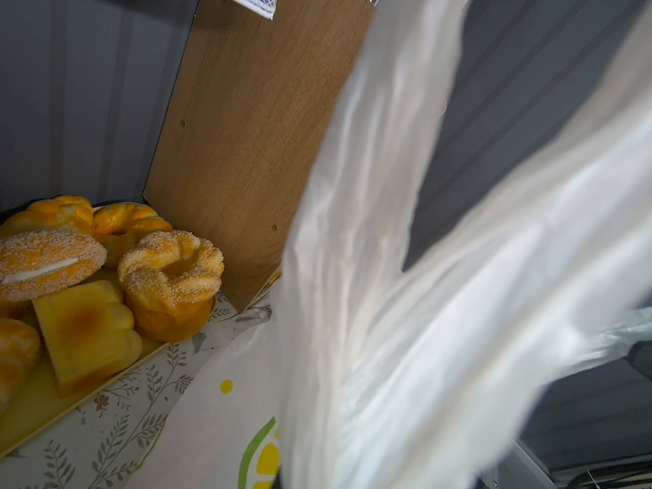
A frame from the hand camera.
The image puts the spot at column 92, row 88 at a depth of 293 mm.
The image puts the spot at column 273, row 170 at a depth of 338 mm.
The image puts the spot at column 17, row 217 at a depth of 298 mm.
